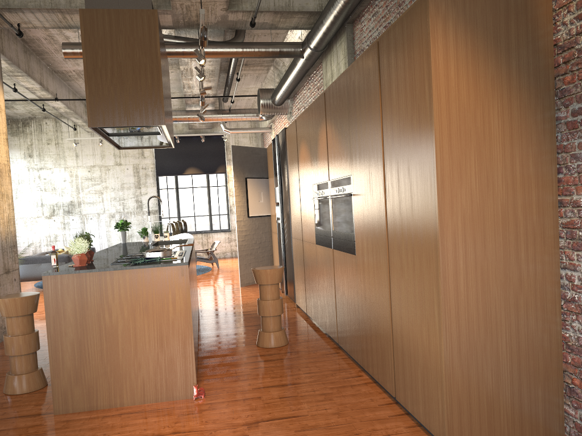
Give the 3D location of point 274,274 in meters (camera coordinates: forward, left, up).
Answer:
(6.13, 0.20, -0.49)

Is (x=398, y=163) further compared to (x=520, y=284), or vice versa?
(x=398, y=163)

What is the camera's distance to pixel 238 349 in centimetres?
617

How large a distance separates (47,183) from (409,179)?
16.4 metres

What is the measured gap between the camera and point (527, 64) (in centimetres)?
327

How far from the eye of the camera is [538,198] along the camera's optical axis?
10.9 ft

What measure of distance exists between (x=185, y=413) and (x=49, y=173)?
15.3 metres

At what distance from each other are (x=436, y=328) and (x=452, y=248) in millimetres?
546

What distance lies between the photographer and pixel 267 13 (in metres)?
7.65

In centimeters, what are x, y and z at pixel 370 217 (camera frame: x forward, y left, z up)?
(449, -71, 15)

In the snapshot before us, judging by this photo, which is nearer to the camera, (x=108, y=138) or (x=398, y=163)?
(x=398, y=163)

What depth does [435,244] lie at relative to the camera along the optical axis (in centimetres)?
327

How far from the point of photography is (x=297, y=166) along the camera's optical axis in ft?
24.9

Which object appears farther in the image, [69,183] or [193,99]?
[69,183]

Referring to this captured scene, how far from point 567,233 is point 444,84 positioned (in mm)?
1284

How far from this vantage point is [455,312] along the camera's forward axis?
3.25m

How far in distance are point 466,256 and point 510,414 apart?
111cm

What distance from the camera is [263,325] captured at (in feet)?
20.5

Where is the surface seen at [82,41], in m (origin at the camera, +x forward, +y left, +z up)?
(4.39, 1.82, 1.68)

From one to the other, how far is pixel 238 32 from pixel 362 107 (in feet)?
16.8

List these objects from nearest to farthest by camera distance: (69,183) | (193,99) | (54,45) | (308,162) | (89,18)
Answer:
1. (89,18)
2. (308,162)
3. (54,45)
4. (193,99)
5. (69,183)

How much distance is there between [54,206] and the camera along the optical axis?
17260 millimetres

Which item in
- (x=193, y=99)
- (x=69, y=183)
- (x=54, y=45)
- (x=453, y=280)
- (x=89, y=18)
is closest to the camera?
(x=453, y=280)
